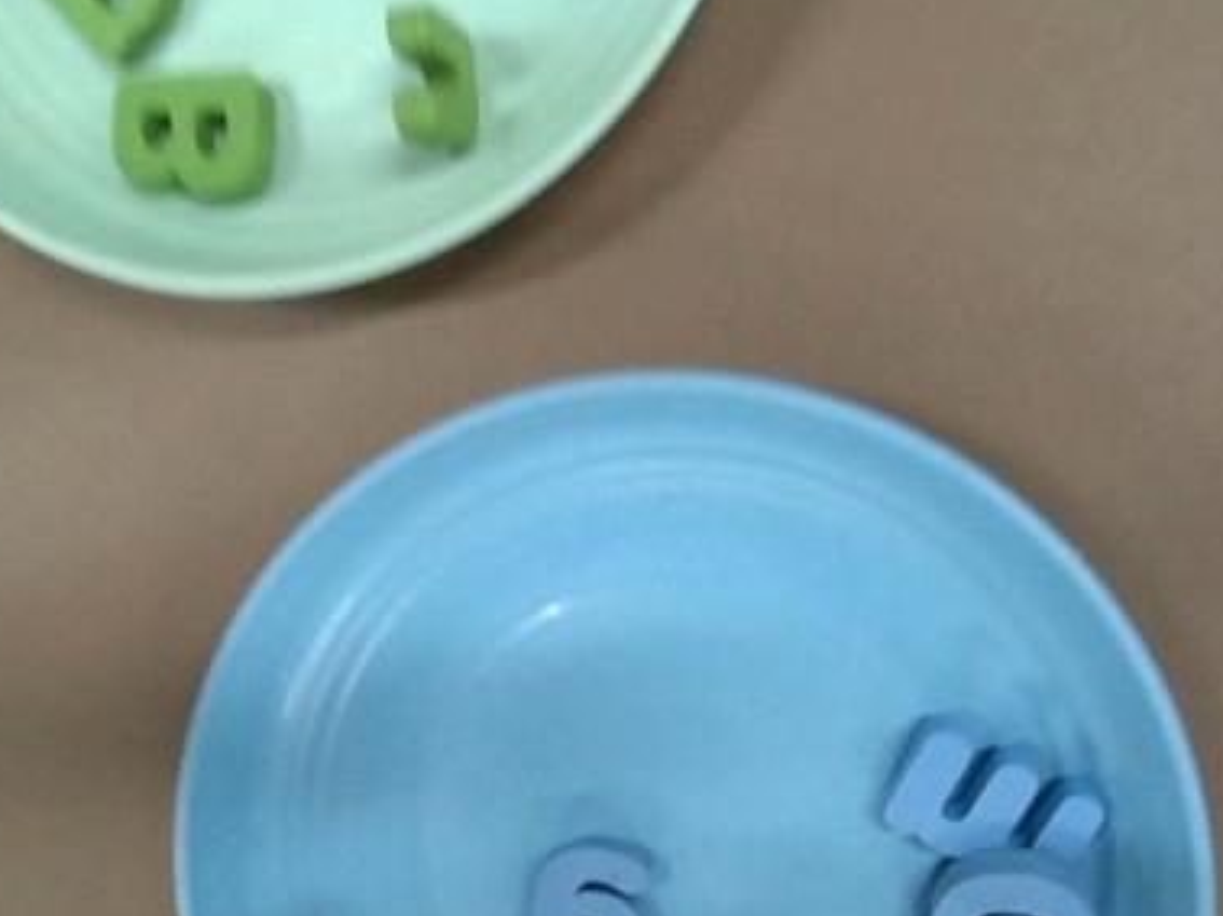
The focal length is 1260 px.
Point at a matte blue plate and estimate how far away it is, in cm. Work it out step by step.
Pixel: (386, 784)
Opposite edges: (176, 869), (1211, 869)
Span in pixels = 1211 − 176 = 1035 px
True span ≈ 19.7 cm
Distance from the camera = focal length × true span ÷ span in pixels = 1260 × 19.7 ÷ 1035 = 24.0 cm
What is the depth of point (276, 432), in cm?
26.6
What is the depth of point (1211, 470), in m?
0.237
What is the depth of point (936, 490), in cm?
22.5
